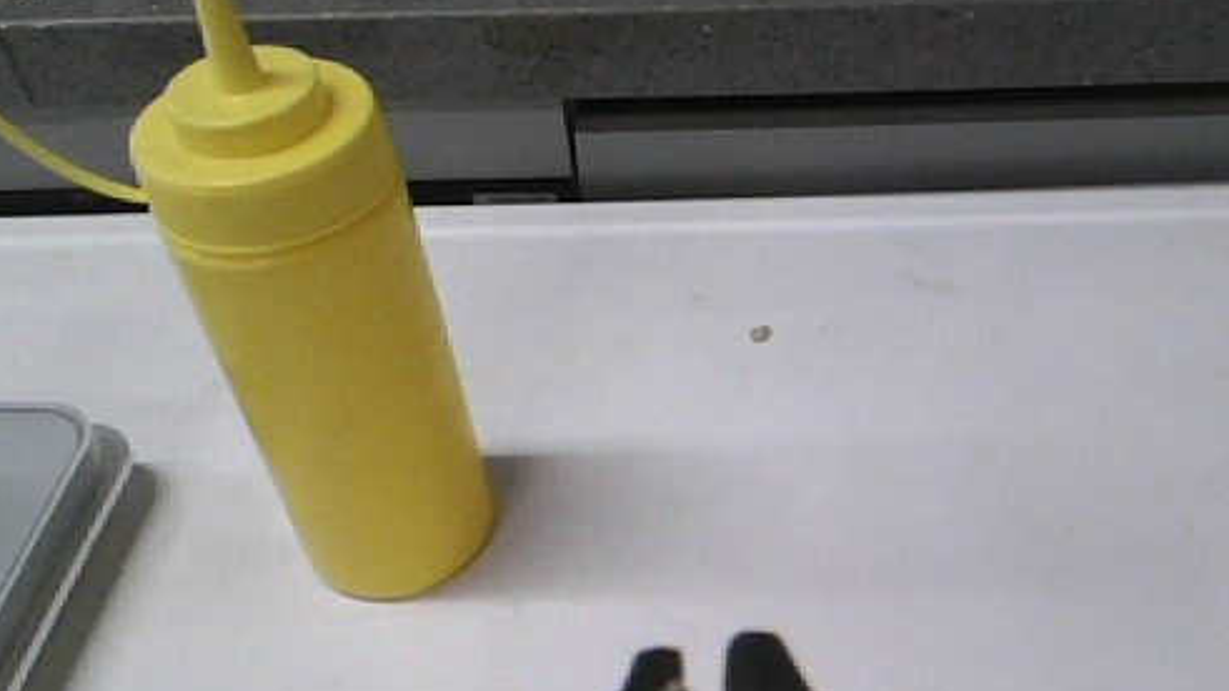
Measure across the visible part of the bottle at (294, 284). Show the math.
Actual size ~ 5.8 cm
Endpoints: (203, 322), (418, 234)
Size in pixels = sqrt((418 - 203)**2 + (322 - 234)**2) = 232 px
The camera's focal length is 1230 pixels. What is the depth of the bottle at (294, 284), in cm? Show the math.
Depth = focal length * actual size / size in pixels = 1230 * 5.8 / 232 = 30.8 cm
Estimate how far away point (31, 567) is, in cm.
37.9
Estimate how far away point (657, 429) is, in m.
0.45
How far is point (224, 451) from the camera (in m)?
0.45
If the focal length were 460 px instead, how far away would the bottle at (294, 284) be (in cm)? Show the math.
Depth = focal length * actual size / size in pixels = 460 * 5.8 / 232 = 11.5 cm
